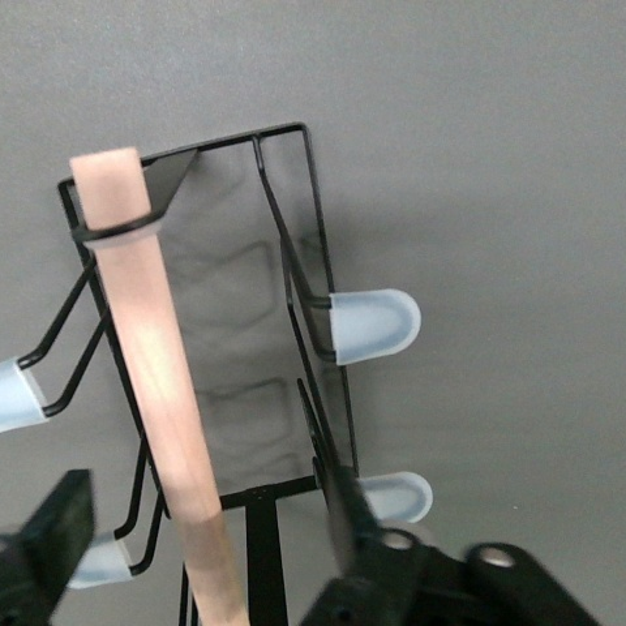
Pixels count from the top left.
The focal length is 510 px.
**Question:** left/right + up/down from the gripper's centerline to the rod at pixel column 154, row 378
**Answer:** Left: 0.9 centimeters, then up: 5.3 centimeters.

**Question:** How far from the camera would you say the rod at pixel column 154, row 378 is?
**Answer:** Approx. 11.2 centimeters.

